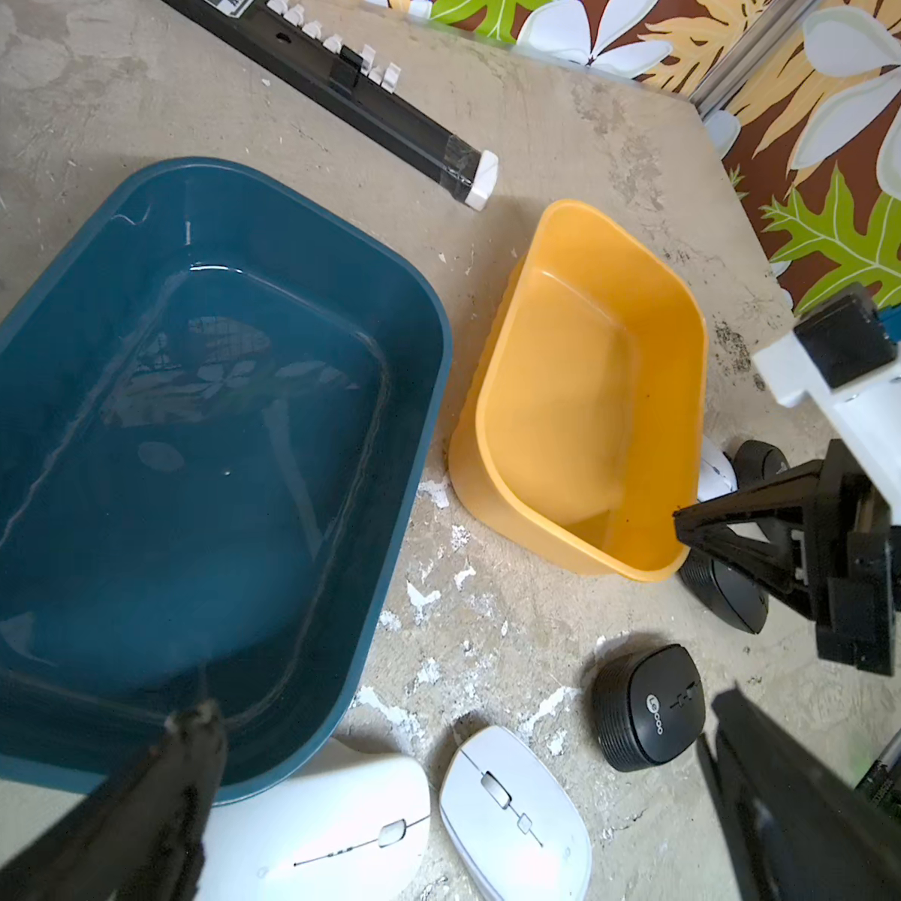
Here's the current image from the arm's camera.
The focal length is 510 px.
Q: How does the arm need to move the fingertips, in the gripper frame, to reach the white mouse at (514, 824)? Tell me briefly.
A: Approximately 1.8 centimetres right, 18.3 centimetres down and 8.0 centimetres forward.
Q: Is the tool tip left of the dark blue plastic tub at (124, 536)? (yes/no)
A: No
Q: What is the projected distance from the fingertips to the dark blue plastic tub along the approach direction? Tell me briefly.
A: About 12.6 centimetres.
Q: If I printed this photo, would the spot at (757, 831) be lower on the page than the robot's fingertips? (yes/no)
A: Yes.
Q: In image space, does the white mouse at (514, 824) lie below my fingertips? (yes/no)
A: Yes.
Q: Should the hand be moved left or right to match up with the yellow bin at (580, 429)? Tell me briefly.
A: Right for the yellow bin.
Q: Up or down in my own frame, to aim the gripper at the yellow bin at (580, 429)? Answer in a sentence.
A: For pointing at the yellow bin at (580, 429), the required vertical shift in the gripper frame is down.
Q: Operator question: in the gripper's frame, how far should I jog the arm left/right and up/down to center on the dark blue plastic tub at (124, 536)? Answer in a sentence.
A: The sideways and vertical offset from the gripper's axis to the dark blue plastic tub at (124, 536) is 16.2 centimetres left and 5.3 centimetres down.
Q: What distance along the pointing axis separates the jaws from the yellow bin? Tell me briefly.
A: 28.6 centimetres in the pointing direction.
